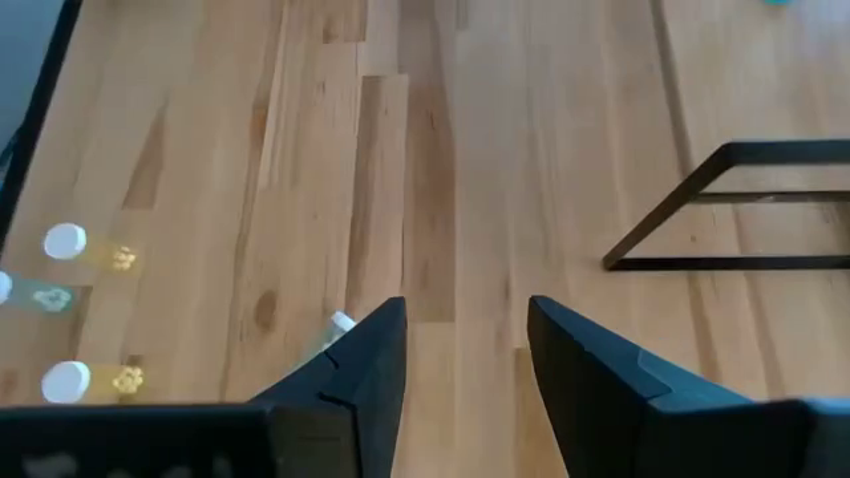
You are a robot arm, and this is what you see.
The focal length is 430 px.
the white cap located at 67,380 sideways distance from gripper	left by 252mm
TCP advance needed to reach the white cap located at 67,380	133mm
